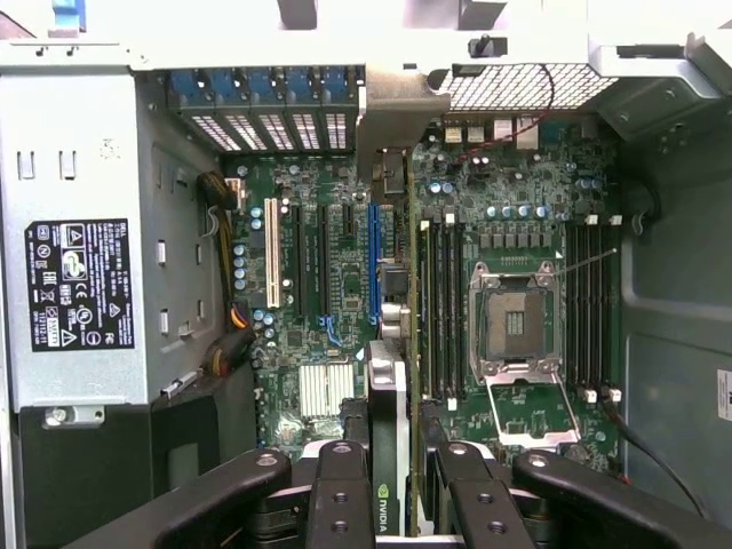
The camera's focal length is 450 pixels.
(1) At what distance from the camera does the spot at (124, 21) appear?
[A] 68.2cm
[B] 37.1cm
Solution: B
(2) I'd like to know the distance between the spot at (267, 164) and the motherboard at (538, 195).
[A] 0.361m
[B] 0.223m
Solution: B
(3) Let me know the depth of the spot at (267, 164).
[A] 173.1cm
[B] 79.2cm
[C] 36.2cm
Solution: C
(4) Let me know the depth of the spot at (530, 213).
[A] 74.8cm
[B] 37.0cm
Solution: B
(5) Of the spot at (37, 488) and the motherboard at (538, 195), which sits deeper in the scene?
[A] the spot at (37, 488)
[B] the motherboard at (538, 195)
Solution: B
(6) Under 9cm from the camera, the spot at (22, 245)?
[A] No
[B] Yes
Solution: A
